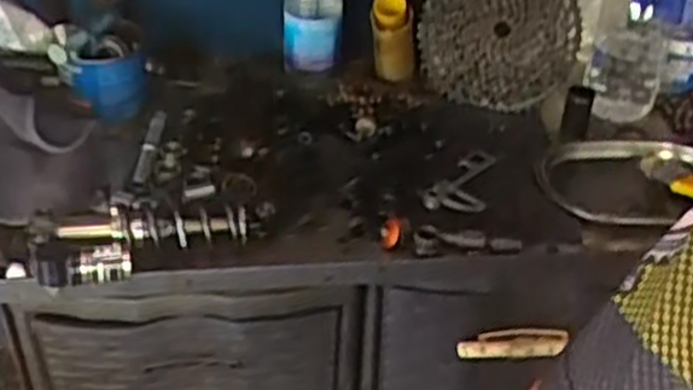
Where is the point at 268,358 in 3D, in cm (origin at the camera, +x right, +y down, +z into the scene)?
(-8.0, 16.7, 93.3)

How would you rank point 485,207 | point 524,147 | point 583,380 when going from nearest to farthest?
1. point 583,380
2. point 485,207
3. point 524,147

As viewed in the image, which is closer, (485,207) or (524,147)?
(485,207)

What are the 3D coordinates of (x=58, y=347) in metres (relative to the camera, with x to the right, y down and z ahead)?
(-0.291, 0.154, 0.923)

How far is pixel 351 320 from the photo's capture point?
928mm

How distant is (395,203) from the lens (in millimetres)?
932

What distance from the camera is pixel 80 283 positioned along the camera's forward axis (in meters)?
0.822

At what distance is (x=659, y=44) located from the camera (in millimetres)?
1087

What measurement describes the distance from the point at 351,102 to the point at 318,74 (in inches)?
2.95

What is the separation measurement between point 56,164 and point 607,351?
766 millimetres

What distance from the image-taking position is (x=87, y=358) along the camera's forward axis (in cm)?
92.4

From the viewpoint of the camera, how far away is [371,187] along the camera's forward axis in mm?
950

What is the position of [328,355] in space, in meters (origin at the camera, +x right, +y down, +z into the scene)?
(-0.018, 0.168, 0.951)

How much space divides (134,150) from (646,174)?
1.944ft

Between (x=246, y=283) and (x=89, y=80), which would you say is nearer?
(x=246, y=283)

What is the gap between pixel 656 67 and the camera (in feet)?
3.564

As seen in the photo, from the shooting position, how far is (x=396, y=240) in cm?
88.3

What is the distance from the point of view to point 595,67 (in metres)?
1.090

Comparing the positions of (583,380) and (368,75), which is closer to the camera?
(583,380)

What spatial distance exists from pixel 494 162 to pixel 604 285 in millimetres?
177

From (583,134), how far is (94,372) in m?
0.619

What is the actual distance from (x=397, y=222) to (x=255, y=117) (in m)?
0.263

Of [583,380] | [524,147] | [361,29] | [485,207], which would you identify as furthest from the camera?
[361,29]
